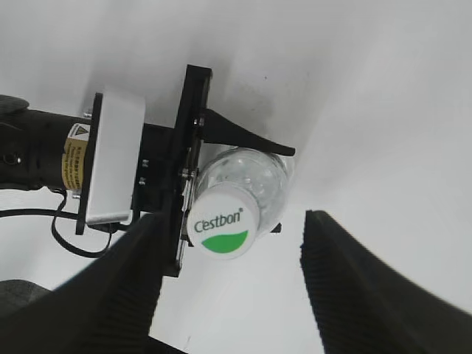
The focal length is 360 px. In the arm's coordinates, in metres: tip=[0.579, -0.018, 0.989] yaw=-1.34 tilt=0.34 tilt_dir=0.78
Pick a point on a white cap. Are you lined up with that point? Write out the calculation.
White cap: at (223, 217)
Going straight down, the gripper lands at: (249, 208)
Offset right in the picture: about -0.011 m
Offset up in the picture: about -0.005 m
Picture right, in the arm's axes = (cos(yaw), sin(yaw)) = (cos(-1.34), sin(-1.34)) = (0.229, -0.973)
Picture up, in the arm's axes = (-sin(yaw), cos(yaw)) = (0.973, 0.229)
Move = offset right * picture right + offset up * picture up = -0.011 * (0.229, -0.973) + (-0.005) * (0.973, 0.229) = (-0.007, 0.010) m
New position = tip + move = (0.579, -0.018) + (-0.007, 0.010) = (0.572, -0.008) m
Length of the move = sqrt((-0.007)^2 + 0.010^2) = 0.012 m
Lined up (within 0.02 m)? 0.012 < 0.02, so yes
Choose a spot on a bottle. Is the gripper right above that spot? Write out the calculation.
Bottle: at (241, 189)
Going straight down, the gripper lands at: (249, 208)
Offset right in the picture: about -0.003 m
Offset up in the picture: about 0.007 m
Picture right, in the arm's axes = (cos(yaw), sin(yaw)) = (cos(-1.34), sin(-1.34)) = (0.229, -0.973)
Picture up, in the arm's axes = (-sin(yaw), cos(yaw)) = (0.973, 0.229)
Move = offset right * picture right + offset up * picture up = -0.003 * (0.229, -0.973) + 0.007 * (0.973, 0.229) = (0.006, 0.005) m
New position = tip + move = (0.579, -0.018) + (0.006, 0.005) = (0.585, -0.013) m
Length of the move = sqrt(0.006^2 + 0.005^2) = 0.008 m
Lined up (within 0.02 m)? 0.008 < 0.02, so yes
